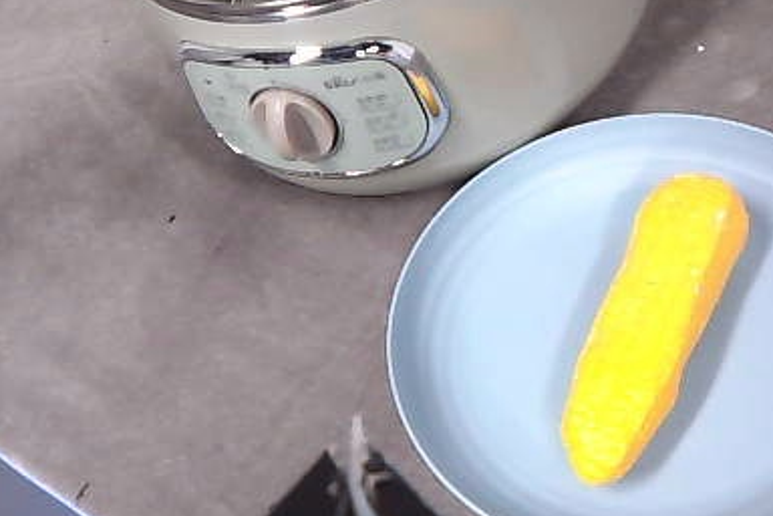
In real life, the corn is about 13.0 cm long.
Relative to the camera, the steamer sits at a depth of 36.7 cm.
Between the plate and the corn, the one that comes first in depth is the corn.
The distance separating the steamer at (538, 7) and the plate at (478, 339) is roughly 14.1 cm.
